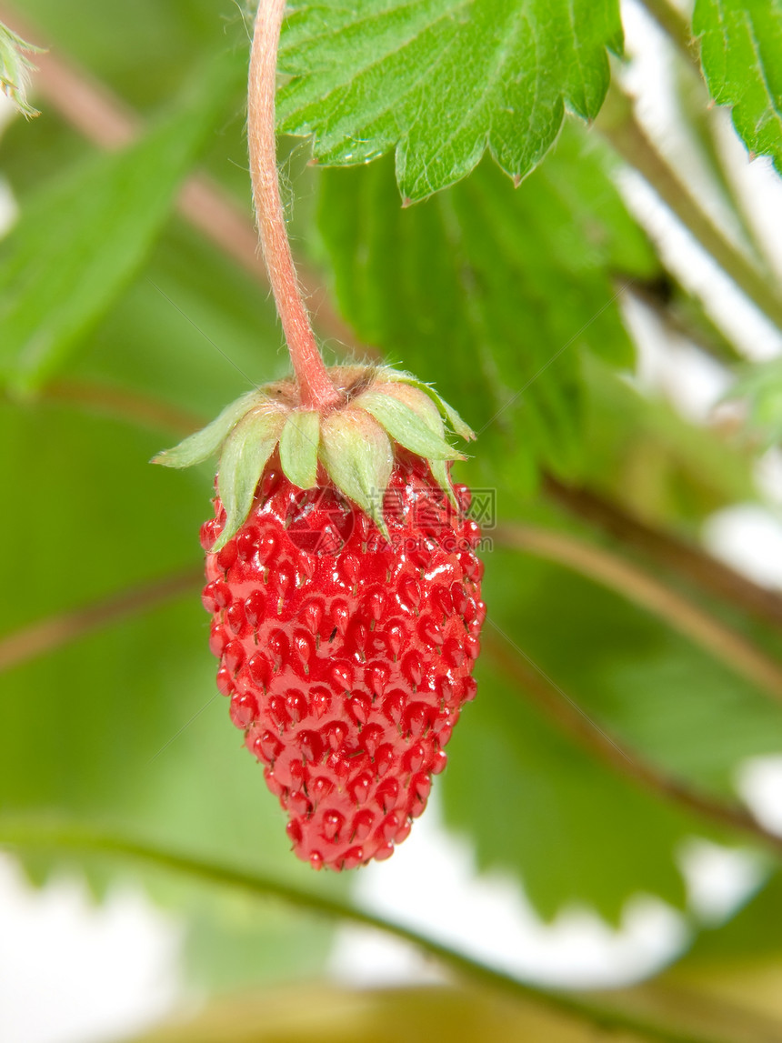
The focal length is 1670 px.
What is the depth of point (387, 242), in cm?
8.8
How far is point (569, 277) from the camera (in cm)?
9.1
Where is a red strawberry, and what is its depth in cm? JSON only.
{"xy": [340, 601], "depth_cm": 6.4}
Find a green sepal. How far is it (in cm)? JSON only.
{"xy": [245, 466], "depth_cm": 6.2}
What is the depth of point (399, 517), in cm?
6.3
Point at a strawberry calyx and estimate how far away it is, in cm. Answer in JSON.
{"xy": [325, 440], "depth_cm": 6.2}
